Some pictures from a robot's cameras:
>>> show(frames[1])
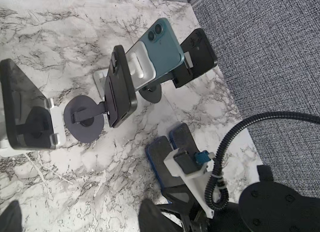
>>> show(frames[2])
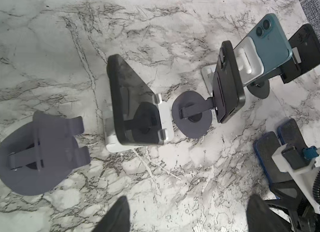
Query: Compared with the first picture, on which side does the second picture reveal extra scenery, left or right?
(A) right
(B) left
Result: (B)
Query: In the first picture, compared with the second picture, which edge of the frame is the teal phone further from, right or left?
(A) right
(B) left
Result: (A)
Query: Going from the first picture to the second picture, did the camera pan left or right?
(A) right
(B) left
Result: (B)
